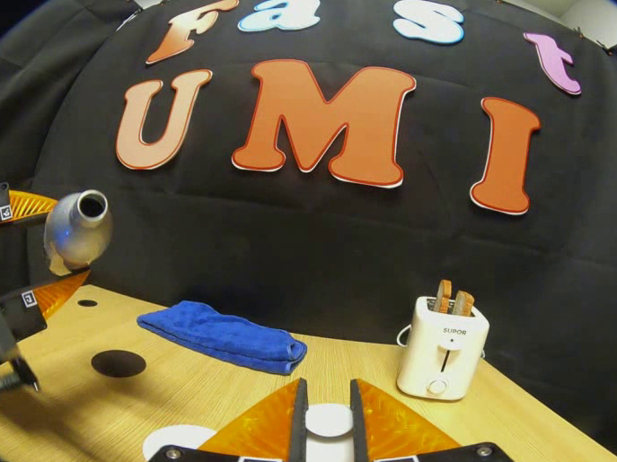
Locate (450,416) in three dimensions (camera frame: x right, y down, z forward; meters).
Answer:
(0.211, 0.312, 0.306)

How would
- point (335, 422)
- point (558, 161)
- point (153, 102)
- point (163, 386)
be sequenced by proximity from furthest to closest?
point (153, 102)
point (558, 161)
point (163, 386)
point (335, 422)

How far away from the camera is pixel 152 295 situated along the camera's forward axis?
2.269ft

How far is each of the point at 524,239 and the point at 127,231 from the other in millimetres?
976

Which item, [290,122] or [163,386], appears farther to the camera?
[290,122]

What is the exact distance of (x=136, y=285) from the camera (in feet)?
2.270

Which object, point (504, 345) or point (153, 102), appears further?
point (153, 102)

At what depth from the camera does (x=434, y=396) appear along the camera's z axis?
1.160 feet

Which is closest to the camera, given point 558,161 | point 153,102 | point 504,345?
point 558,161

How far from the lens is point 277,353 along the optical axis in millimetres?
468

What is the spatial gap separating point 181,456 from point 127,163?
796 millimetres

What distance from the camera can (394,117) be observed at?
1.771 ft

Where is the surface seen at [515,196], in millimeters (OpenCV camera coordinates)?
(436, -96, 492)

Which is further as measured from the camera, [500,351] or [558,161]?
[500,351]

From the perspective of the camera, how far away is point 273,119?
593 mm

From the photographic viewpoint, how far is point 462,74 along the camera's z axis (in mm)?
492

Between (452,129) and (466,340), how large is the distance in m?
0.462

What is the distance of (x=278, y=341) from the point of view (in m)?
0.523

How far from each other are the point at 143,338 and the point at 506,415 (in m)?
0.682

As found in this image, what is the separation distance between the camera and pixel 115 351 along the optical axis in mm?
392

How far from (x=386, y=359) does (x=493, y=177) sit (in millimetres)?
500

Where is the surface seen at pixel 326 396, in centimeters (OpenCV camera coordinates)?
(2.5, 29.5, 38.2)

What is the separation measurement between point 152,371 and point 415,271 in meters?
0.551
